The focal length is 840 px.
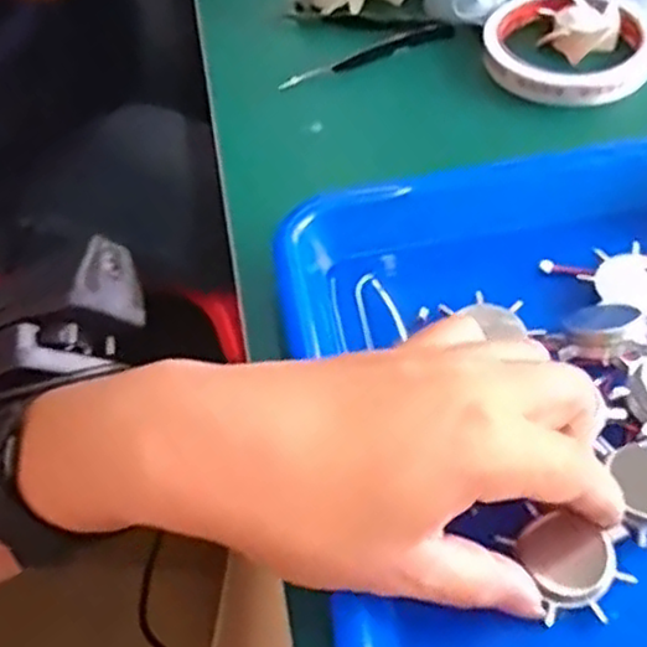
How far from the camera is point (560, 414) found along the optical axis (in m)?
0.267

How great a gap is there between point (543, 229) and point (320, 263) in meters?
0.105

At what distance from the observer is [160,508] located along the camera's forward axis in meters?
0.222

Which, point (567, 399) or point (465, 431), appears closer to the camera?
point (465, 431)

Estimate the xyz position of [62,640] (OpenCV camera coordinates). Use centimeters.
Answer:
(-31.1, 37.8, 99.3)

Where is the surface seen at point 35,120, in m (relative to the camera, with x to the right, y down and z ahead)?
(-0.240, -0.168, 0.700)

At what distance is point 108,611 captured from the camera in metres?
1.003

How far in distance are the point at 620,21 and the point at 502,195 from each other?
165mm

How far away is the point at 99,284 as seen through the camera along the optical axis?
27.2 centimetres

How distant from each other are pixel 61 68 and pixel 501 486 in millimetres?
587

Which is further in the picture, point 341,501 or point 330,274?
point 330,274

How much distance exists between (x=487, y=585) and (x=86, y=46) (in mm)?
594

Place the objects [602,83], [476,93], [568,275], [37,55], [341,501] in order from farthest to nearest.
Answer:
[37,55]
[476,93]
[602,83]
[568,275]
[341,501]

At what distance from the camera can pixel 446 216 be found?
0.385 m

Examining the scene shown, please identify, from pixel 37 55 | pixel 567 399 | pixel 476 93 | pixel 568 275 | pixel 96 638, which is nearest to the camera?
pixel 567 399

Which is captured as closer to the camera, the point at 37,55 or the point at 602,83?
the point at 602,83

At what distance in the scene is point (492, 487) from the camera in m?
0.234

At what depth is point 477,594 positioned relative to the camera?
0.842 ft

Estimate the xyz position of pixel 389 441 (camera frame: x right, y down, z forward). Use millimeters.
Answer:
(18, 32, 225)

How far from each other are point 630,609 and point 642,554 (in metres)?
0.020

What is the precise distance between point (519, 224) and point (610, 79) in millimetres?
115

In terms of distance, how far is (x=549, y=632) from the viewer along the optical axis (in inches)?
10.77

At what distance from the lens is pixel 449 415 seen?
0.227 meters
